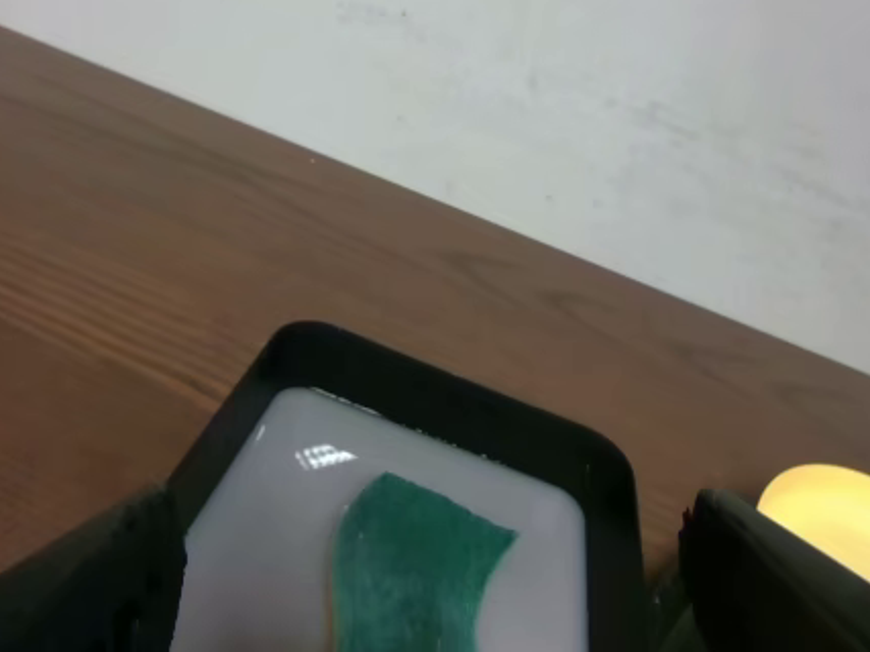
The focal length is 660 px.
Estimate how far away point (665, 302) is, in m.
0.598
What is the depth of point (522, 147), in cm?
57.3
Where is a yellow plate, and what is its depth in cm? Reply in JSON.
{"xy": [848, 512], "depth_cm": 36.6}
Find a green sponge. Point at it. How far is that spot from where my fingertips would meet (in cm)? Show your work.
Where the fingertips would meet: pixel (428, 521), depth: about 9.5 cm
Green sponge: pixel (418, 551), depth: about 25.3 cm
Forward = object depth - fingertip depth = 25.3 - 9.5 = 15.8 cm
Right of the fingertips: about -0.5 cm
Down from the fingertips: about 6.7 cm
Distance = sqrt(forward^2 + right^2 + down^2) = sqrt(15.8^2 + (-0.5)^2 + 6.7^2) = 17.2 cm
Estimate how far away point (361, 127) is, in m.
0.591
